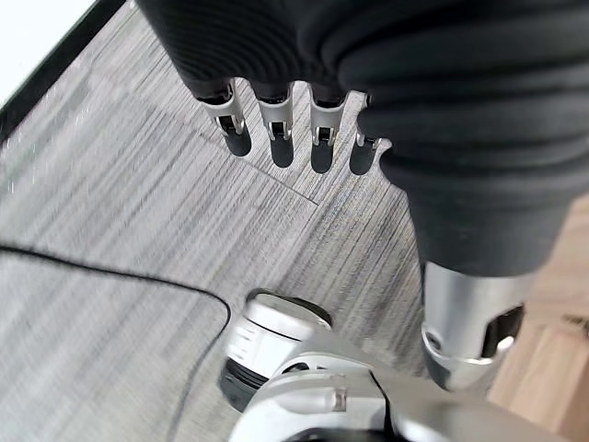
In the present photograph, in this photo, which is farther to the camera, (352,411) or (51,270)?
(51,270)

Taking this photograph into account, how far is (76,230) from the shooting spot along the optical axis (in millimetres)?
588

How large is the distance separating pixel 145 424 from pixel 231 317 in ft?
0.803

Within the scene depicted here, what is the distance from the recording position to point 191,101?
0.651m

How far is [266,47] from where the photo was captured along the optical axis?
7.2 centimetres

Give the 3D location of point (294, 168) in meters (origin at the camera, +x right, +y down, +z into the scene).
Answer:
(-0.015, -0.152, 0.645)

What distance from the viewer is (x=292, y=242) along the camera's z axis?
2.025 feet

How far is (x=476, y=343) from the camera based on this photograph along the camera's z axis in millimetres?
74

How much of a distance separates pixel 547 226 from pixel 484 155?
1.9cm

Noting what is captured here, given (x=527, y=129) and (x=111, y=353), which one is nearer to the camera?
(x=527, y=129)

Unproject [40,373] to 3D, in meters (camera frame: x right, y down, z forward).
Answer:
(-0.491, 0.259, 0.540)

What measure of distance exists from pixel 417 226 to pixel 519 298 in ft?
0.093

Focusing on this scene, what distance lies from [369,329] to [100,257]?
568 mm

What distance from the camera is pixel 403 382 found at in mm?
143

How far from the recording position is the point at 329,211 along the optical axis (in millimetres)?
636

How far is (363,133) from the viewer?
0.069 m
